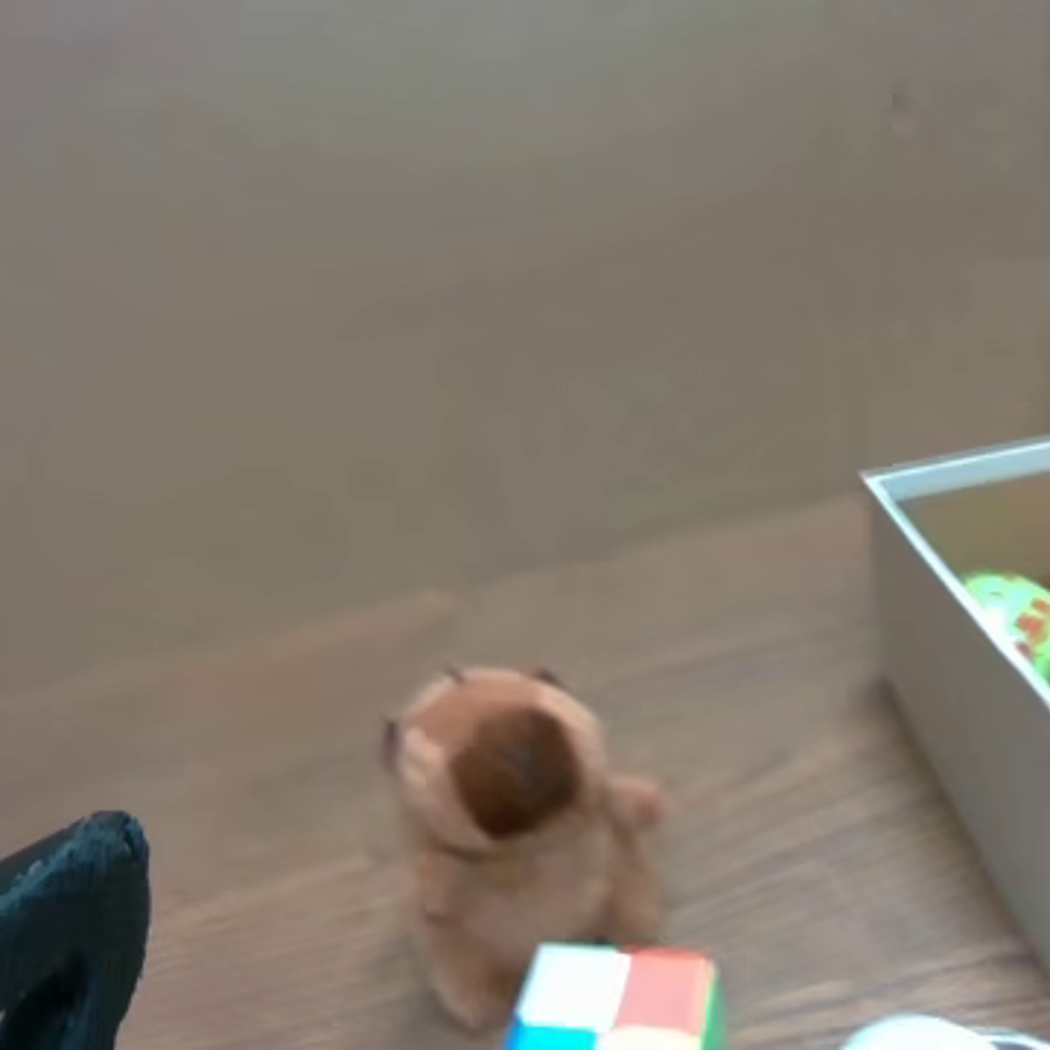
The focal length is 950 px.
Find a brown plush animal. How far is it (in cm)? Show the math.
Position in the image: (532, 821)
Edge pixels: (409, 858), (657, 820)
Size in the image = √((657 − 409)² + (858 − 820)²) = 251 px
True size ≈ 8.3 cm
Distance from the camera = focal length × true size / size in the image = 950 × 8.3 / 251 = 31.4 cm
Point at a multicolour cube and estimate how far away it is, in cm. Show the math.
Position in the image: (608, 1001)
Edge pixels: (520, 997), (718, 997)
Size in the image = 718 − 520 = 198 px
True size ≈ 5.5 cm
Distance from the camera = focal length × true size / size in the image = 950 × 5.5 / 198 = 26.4 cm
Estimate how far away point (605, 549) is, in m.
0.640
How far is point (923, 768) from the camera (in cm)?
38.8
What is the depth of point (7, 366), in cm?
53.9
